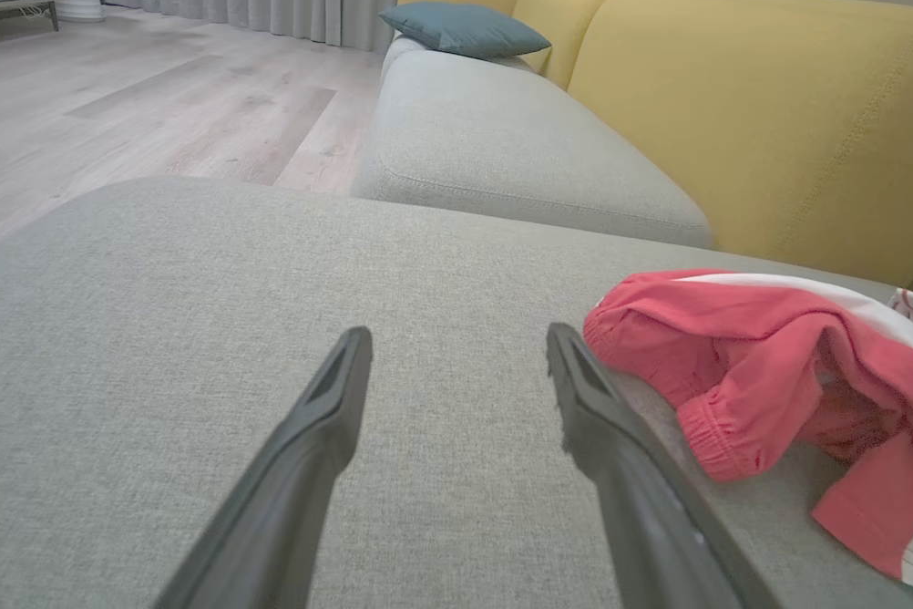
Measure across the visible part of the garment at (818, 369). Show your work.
Actual span: about 9.7 cm
Opposite edges: (762, 472), (860, 295)
Apparent span = sqrt((860 - 762)^2 + (472 - 295)^2) = 202 px
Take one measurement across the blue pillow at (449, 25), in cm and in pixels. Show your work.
Actual span: about 65.1 cm
Opposite edges: (381, 12), (549, 46)
Apparent span = sqrt((549 - 381)^2 + (46 - 12)^2) = 171 px
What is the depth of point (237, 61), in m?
2.30
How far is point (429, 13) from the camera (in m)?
1.58
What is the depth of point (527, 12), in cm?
215.8
